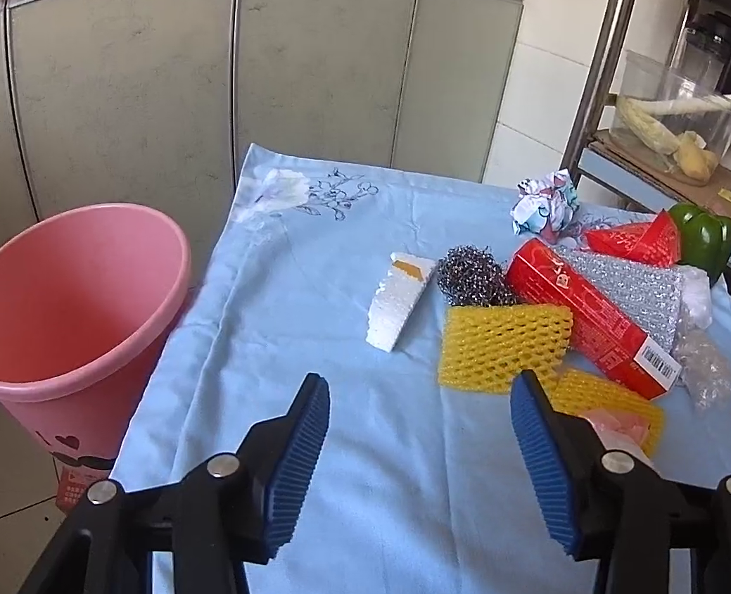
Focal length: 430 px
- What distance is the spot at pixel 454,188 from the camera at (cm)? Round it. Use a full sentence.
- From where the picture was taken, the spot at pixel 454,188 is about 42 cm away.
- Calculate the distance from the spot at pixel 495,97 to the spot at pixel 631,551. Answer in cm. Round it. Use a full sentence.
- The spot at pixel 495,97 and the spot at pixel 631,551 sit about 122 cm from each other.
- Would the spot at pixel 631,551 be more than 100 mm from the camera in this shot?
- nope
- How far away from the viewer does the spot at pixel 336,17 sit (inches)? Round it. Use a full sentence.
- The z-distance from the camera to the spot at pixel 336,17 is 27 in.
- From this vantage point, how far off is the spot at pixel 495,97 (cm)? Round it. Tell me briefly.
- The spot at pixel 495,97 sits 107 cm from the camera.
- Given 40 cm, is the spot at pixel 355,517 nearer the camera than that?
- yep
